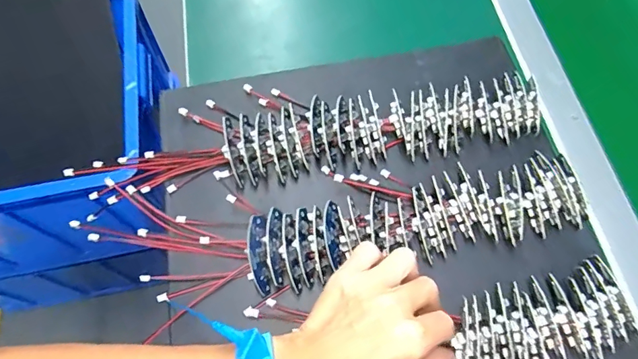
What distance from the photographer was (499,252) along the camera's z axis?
1.246 feet

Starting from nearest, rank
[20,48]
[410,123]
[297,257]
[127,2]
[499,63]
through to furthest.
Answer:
1. [297,257]
2. [410,123]
3. [499,63]
4. [127,2]
5. [20,48]

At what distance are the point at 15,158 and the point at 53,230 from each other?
1.320ft

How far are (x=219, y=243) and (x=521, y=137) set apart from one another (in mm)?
295

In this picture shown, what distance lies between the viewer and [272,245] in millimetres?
366

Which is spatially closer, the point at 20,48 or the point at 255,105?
the point at 255,105

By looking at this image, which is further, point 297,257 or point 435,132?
point 435,132

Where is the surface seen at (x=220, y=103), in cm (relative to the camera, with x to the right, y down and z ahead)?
(-10.0, -7.6, 45.2)

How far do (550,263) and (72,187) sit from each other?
58.2 cm

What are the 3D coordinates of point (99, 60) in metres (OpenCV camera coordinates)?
(-0.456, -0.249, 0.932)

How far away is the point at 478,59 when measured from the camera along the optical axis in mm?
462

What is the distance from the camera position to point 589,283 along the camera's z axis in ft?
1.15

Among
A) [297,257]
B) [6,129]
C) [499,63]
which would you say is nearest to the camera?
[297,257]

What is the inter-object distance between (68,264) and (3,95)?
1.260 feet

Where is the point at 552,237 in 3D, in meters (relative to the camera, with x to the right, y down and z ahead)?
(0.199, 0.050, 0.381)

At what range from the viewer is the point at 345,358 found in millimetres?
273

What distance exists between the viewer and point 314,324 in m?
0.30

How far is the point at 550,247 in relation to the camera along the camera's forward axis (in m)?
0.38

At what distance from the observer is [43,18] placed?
833mm

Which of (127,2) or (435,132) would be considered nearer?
(435,132)

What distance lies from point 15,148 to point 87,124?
16.0 centimetres

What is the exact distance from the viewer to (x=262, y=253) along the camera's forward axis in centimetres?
36.4

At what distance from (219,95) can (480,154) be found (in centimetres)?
26.2
